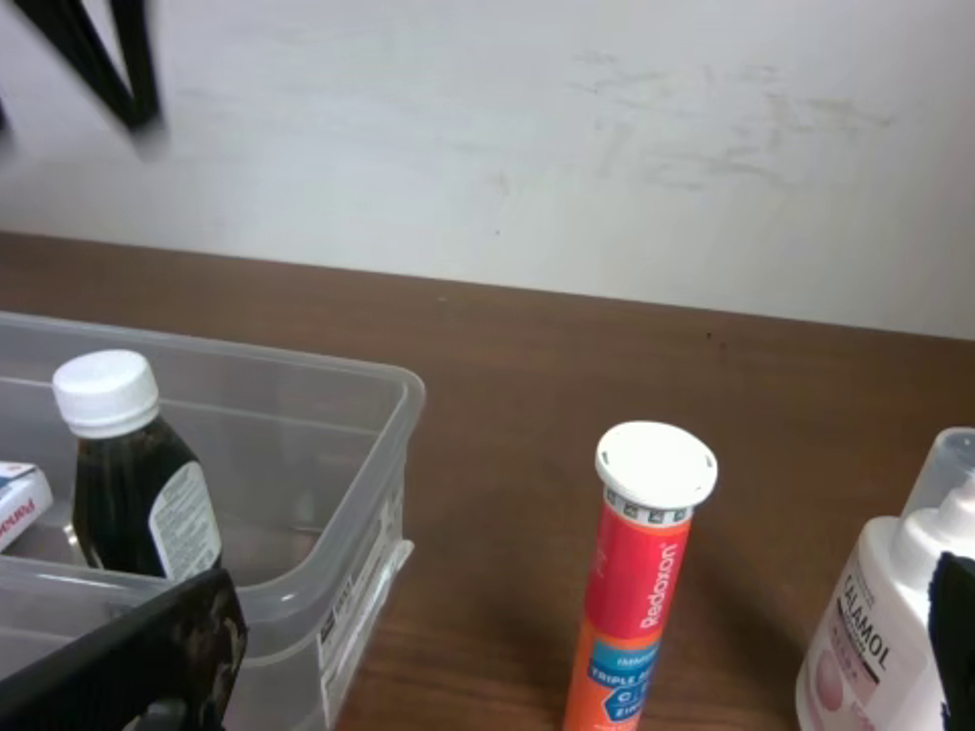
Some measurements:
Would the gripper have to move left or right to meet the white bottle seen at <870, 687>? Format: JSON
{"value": "right"}
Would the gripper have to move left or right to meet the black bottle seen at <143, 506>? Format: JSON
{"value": "left"}
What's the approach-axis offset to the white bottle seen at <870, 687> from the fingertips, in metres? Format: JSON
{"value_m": 0.08}
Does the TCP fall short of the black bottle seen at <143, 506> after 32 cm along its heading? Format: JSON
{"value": false}
